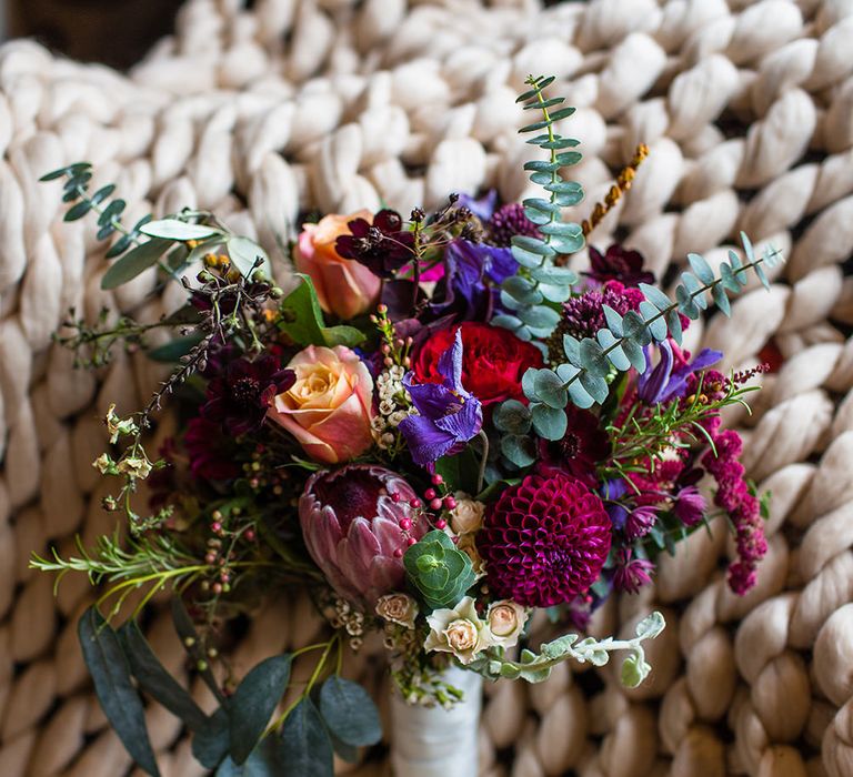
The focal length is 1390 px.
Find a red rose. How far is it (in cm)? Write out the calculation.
Position in the image: (481, 361)
Endpoints: (418, 353), (542, 365)
Apparent span = √((542 - 418)² + (365 - 353)²) = 125 px
Real span ≈ 6.7 cm
Depth = focal length × real span / apparent span = 1390 × 6.7 / 125 = 74.5 cm
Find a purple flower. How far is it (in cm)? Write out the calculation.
Position in the image: (441, 412)
Endpoints: (428, 466), (461, 333)
Apparent span = √((461 - 428)² + (466 - 333)²) = 137 px
Real span ≈ 7.1 cm
Depth = focal length × real span / apparent span = 1390 × 7.1 / 137 = 72.0 cm
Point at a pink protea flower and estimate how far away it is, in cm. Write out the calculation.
Position in the image: (360, 530)
Endpoints: (348, 466), (372, 609)
Apparent span = √((372 - 348)² + (609 - 466)²) = 145 px
Real span ≈ 7.6 cm
Depth = focal length × real span / apparent span = 1390 × 7.6 / 145 = 72.9 cm
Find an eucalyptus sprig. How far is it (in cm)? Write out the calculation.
Position in the image: (545, 213)
Endpoints: (532, 337), (552, 78)
Apparent span = √((552 - 532)² + (337 - 78)²) = 260 px
Real span ≈ 14.1 cm
Depth = focal length × real span / apparent span = 1390 × 14.1 / 260 = 75.4 cm
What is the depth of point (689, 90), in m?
0.89
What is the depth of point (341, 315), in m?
0.81
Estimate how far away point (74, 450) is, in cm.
90.1
